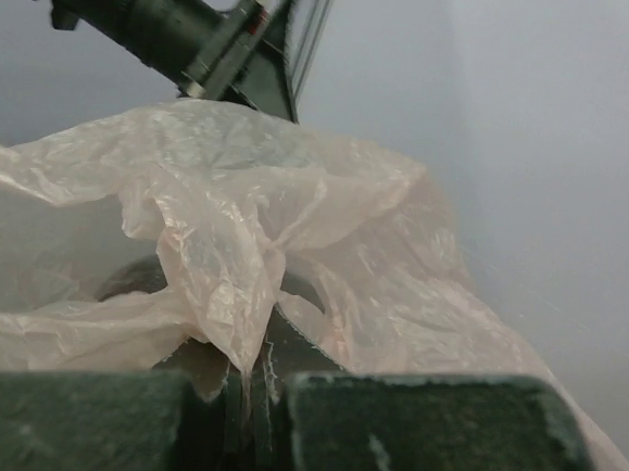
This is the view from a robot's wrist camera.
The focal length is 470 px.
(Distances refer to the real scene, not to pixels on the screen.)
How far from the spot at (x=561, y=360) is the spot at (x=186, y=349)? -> 74.7 cm
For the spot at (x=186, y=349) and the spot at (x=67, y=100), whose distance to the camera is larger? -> the spot at (x=67, y=100)
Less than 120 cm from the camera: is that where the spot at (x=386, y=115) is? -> yes
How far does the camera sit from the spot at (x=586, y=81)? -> 68.5 cm
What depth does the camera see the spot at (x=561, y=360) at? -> 71.5 cm
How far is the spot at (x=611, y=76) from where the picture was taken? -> 66.8 cm
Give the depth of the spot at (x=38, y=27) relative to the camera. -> 63.3 cm
